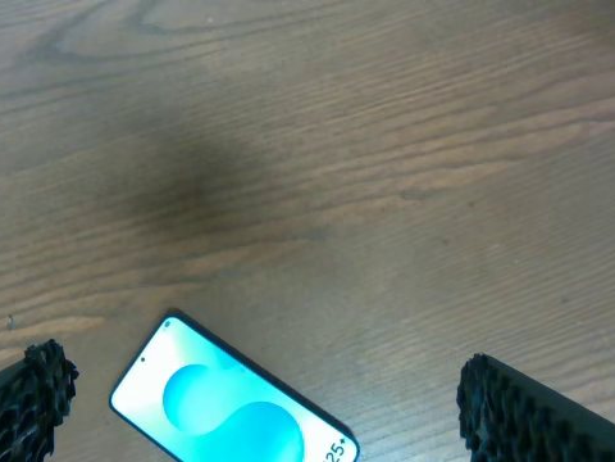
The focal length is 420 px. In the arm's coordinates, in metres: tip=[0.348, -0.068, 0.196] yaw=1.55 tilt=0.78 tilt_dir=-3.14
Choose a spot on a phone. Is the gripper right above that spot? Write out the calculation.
Phone: pixel (237, 404)
Spot straight below the gripper: (268, 375)
Gap right in the picture ≈ -0.021 m
Gap up in the picture ≈ -0.018 m
Picture right, in the arm's axes = (cos(yaw), sin(yaw)) = (cos(1.55), sin(1.55)) = (0.021, 1.000)
Picture up, in the arm's axes = (-sin(yaw), cos(yaw)) = (-1.000, 0.021)
Move = gap right × picture right + gap up × picture up = -0.021 × (0.021, 1.000) + (-0.018) × (-1.000, 0.021) = (0.018, -0.021) m
Goal = tip + move = (0.348, -0.068) + (0.018, -0.021) = (0.366, -0.089) m
Length of the move = √(0.018² + (-0.021)²) = 0.028 m
Lined up (within 0.02 m)? 0.028 ≥ 0.02, so no
